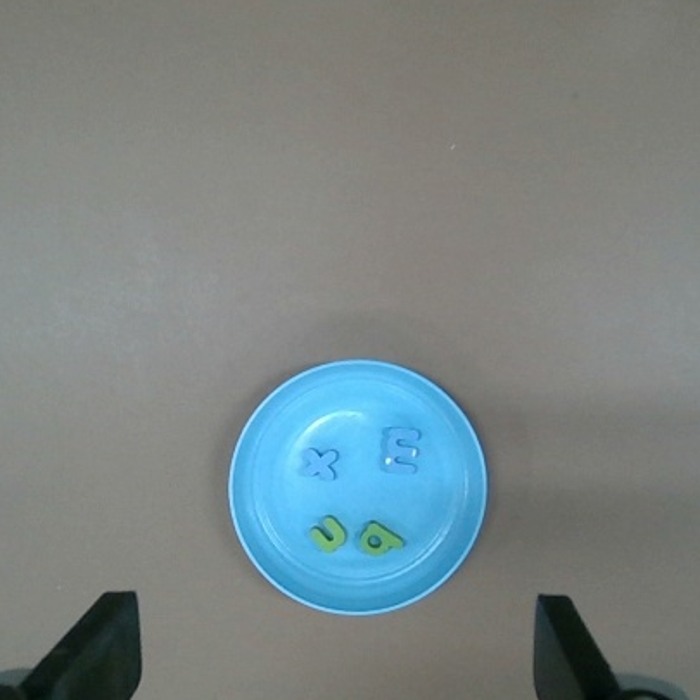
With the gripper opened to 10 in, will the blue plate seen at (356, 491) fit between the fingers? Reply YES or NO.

YES

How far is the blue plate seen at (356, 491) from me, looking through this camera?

It's about 54.1 cm away.

